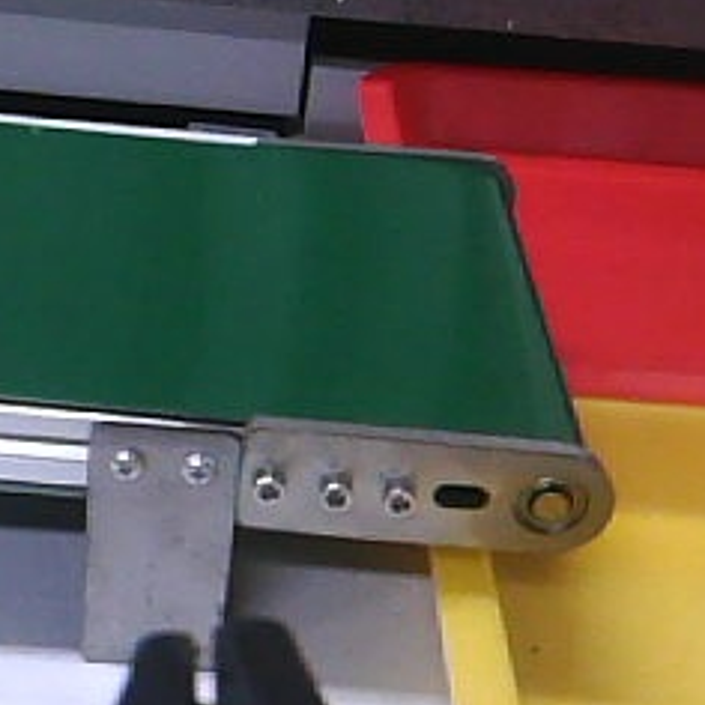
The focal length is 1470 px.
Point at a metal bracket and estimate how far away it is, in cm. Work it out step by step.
Position in the image: (159, 479)
Opposite edges: (89, 542), (232, 545)
Size in the image = sqrt((232 - 89)^2 + (545 - 542)^2) = 143 px
Real size ≈ 3.3 cm
Depth = focal length * real size / size in the image = 1470 * 3.3 / 143 = 33.9 cm
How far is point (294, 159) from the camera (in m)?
0.442
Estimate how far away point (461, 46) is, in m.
0.615
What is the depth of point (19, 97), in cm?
64.0
